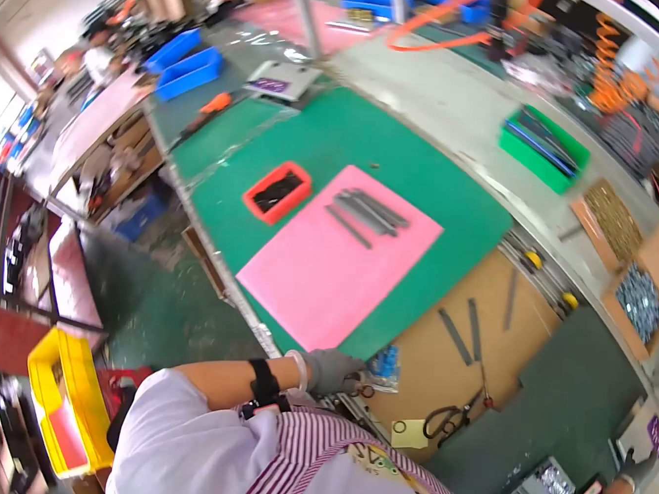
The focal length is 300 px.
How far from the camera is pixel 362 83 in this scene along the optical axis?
874 millimetres

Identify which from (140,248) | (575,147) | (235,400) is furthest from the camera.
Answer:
(140,248)

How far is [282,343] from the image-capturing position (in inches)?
23.51

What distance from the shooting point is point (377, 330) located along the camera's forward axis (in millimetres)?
585

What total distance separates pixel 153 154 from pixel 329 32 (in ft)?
4.033

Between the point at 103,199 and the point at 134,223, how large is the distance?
33.2 cm

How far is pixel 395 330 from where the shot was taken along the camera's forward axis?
0.592 meters

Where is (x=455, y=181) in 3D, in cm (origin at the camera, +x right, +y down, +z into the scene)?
(30.8, -16.4, 68.7)

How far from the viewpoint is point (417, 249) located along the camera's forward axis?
63.1 cm

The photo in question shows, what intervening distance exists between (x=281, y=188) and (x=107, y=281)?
5.958ft

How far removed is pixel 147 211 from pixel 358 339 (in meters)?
1.853

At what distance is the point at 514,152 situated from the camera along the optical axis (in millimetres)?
656

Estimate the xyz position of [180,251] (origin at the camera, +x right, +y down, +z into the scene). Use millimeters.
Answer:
(-911, 20, 1688)

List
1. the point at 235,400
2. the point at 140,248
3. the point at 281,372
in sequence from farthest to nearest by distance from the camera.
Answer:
the point at 140,248
the point at 281,372
the point at 235,400

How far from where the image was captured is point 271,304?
0.626 metres

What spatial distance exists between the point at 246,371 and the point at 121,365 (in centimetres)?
170.1

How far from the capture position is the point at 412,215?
652mm

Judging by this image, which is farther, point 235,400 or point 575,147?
point 575,147

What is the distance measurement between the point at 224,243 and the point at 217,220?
2.90 inches

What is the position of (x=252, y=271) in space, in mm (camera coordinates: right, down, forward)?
(-175, 54, 670)

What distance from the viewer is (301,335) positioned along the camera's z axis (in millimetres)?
586

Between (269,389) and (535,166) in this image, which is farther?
(535,166)

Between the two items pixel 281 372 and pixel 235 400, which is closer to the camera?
pixel 235 400
